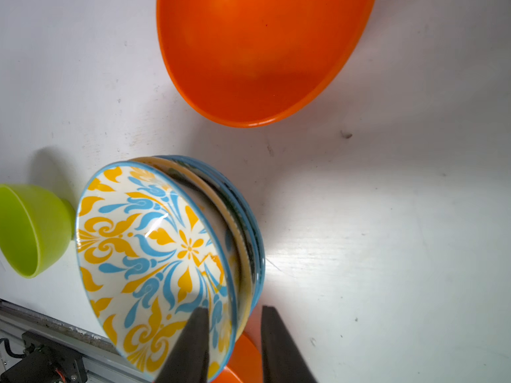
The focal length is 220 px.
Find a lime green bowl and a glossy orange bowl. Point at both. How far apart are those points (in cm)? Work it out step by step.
Lime green bowl: at (32, 216), depth ≈ 24.2 cm
Glossy orange bowl: at (255, 52), depth ≈ 15.2 cm
Difference across the image ≈ 26.0 cm
Depth difference = 24.2 − 15.2 = 9.0 cm
Straight-line distance = √(difference across the image² + depth difference²) = √(26.0² + 9.0²) = 27.5 cm
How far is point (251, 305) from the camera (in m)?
0.115
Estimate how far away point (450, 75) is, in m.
0.122
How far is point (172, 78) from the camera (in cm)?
13.3
